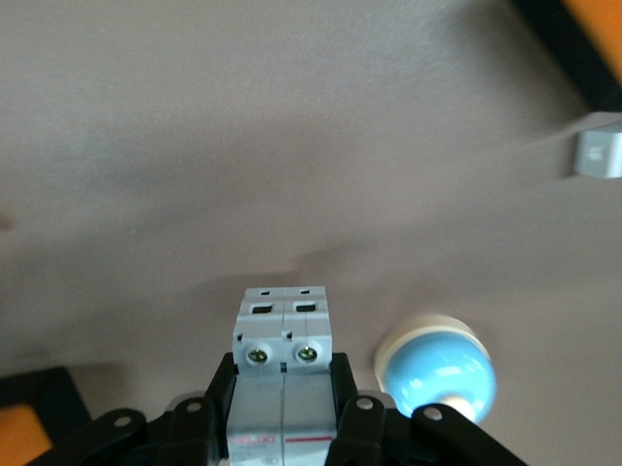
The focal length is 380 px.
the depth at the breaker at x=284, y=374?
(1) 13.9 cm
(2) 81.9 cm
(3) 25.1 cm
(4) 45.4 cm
1
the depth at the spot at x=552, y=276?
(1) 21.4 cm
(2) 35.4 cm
1
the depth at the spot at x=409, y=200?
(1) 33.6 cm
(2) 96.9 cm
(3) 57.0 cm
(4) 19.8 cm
4
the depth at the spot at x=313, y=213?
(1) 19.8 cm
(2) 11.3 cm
1
